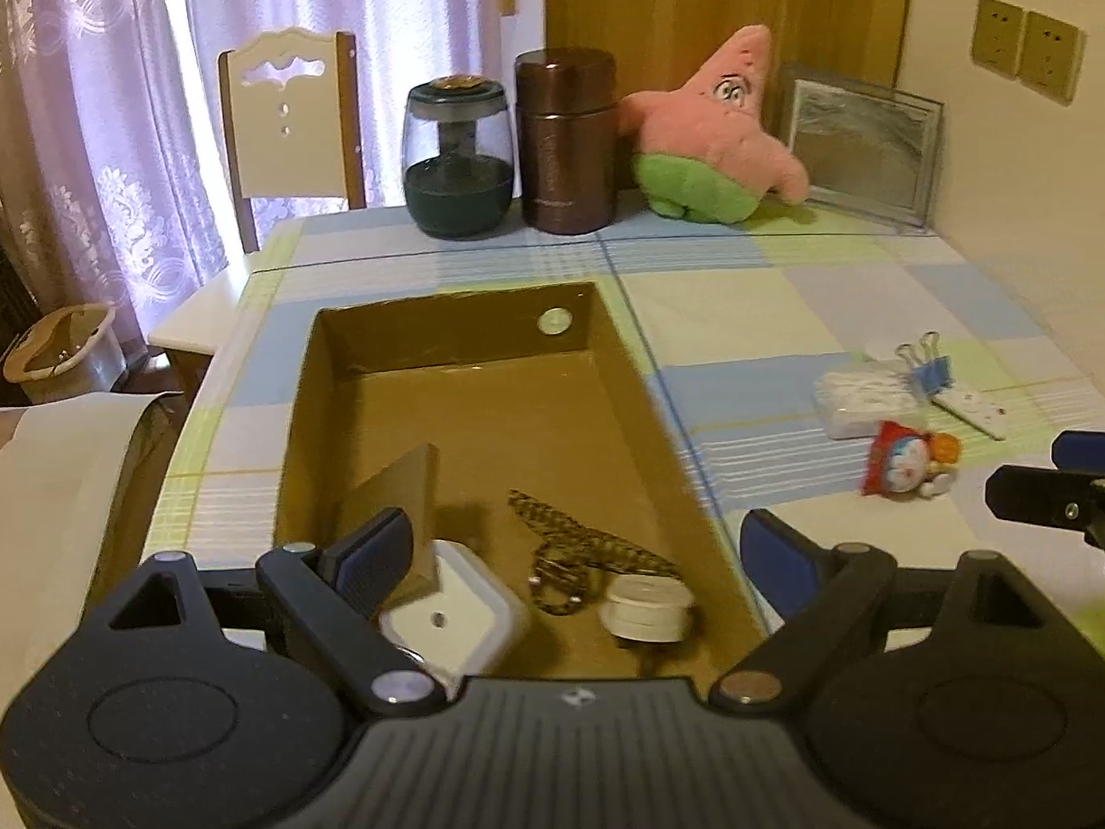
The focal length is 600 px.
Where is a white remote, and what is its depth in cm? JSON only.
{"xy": [967, 403], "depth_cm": 41.5}
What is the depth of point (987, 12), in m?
0.481
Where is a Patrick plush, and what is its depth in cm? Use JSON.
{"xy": [706, 162], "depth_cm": 59.6}
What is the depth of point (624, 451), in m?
0.398
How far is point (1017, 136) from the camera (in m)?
0.505
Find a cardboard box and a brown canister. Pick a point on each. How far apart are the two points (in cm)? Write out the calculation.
Cardboard box: pixel (552, 417), depth ≈ 42.3 cm
Brown canister: pixel (564, 91), depth ≈ 55.4 cm
Gap in the image plane ≈ 31.6 cm
Depth gap = 55.4 − 42.3 = 13.1 cm
Total distance = √(gap in the image plane² + depth gap²) = √(31.6² + 13.1²) = 34.2 cm
